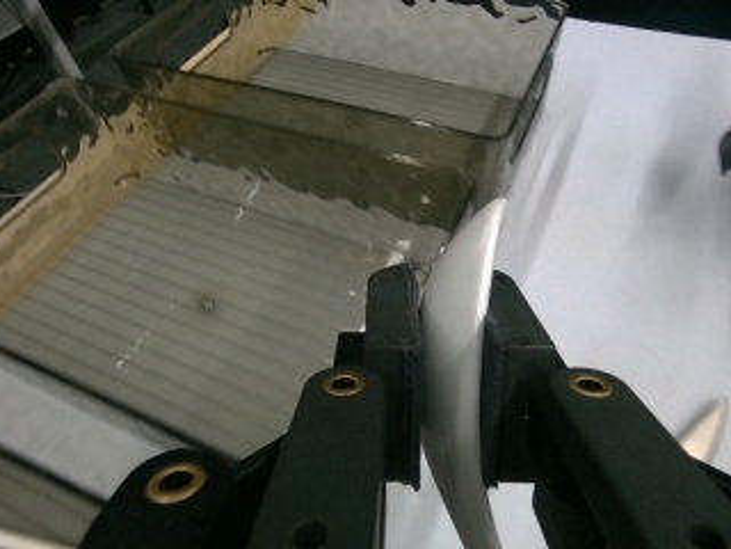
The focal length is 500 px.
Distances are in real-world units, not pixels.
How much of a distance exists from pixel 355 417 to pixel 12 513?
248 millimetres

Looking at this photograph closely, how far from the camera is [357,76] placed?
1.363 ft

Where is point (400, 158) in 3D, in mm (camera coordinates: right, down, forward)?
(18, -57, 243)

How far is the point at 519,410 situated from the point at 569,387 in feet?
0.04

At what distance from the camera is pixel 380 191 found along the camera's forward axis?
10.42 inches

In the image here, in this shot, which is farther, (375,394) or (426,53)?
(426,53)

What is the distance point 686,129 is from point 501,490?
298 mm

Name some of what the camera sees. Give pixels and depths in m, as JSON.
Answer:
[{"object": "white spoon", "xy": [455, 332], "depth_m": 0.086}]

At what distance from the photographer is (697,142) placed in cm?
33.8

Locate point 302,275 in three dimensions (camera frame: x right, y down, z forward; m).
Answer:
(-0.037, 0.001, 0.298)

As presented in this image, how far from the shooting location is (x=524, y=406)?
7.7 centimetres

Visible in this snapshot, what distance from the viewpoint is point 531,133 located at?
14.06 inches

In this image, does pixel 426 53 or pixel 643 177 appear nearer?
pixel 643 177

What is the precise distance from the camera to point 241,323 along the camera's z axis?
0.28 meters

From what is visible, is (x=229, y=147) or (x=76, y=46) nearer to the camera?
(x=229, y=147)

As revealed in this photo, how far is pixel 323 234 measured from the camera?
31.7cm

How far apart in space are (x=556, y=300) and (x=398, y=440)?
21.5cm

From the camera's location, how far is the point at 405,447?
3.23 inches
